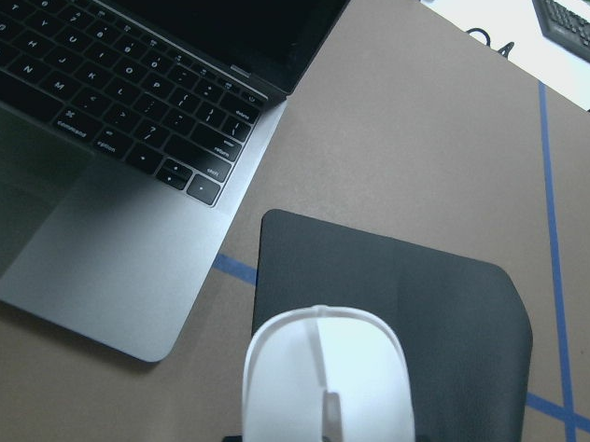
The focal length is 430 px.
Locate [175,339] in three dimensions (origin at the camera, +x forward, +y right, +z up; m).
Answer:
(0.218, -0.060, -0.060)

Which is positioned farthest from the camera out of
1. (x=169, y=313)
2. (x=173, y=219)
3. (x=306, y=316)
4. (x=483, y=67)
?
(x=483, y=67)

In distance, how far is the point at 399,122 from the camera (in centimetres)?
38.1

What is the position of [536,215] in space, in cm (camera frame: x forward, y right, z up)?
(40.3, 22.5, 0.5)

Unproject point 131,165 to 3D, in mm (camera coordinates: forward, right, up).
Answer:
(249, -94, 32)

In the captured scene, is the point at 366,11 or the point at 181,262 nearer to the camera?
the point at 181,262

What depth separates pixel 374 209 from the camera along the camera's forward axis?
1.060 feet

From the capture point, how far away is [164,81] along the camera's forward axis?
0.942ft

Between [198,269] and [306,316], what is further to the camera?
[198,269]

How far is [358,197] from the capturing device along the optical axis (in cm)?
32.2

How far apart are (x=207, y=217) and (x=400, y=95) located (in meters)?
0.24

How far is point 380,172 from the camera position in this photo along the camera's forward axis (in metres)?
0.34

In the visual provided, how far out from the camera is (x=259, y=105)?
12.33 inches

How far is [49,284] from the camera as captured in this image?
205 mm

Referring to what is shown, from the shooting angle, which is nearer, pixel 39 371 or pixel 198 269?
pixel 39 371

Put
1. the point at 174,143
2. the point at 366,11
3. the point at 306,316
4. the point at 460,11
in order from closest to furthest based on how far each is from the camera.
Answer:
1. the point at 306,316
2. the point at 174,143
3. the point at 366,11
4. the point at 460,11

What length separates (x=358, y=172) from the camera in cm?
33.4

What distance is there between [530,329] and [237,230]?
9.19 inches

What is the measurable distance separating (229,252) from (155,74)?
0.13 m

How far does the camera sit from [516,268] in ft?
1.18

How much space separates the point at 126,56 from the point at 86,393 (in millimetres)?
207

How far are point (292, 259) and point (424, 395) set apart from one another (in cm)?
11.8

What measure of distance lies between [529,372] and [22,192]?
347mm
